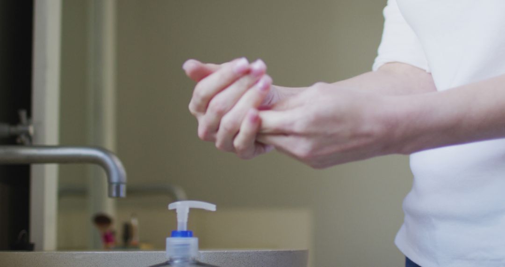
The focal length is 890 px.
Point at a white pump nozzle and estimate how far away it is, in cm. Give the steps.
Pixel: (185, 211)
Opposite edges: (177, 215), (212, 203)
Apparent size = √((212 − 177)² + (215 − 203)²) = 37 px
Physical size ≈ 4.0 cm
Depth = focal length × physical size / apparent size = 890 × 4.0 / 37 = 96.2 cm
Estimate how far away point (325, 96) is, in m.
0.826
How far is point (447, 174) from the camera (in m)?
1.031
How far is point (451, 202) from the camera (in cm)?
102.4
